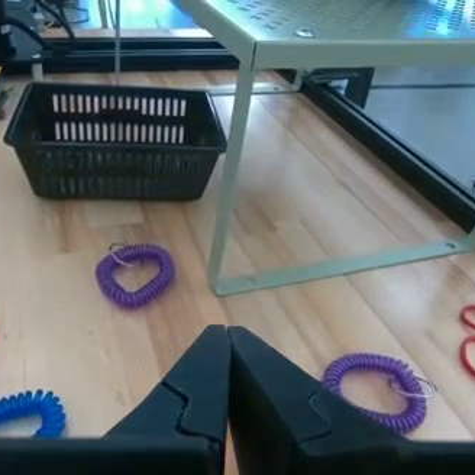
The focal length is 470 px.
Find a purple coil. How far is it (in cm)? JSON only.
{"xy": [139, 252], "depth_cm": 31.5}
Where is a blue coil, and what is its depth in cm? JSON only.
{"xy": [26, 404], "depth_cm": 22.2}
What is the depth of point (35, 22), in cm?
59.0
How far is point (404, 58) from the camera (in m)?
0.230
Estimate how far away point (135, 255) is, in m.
0.315
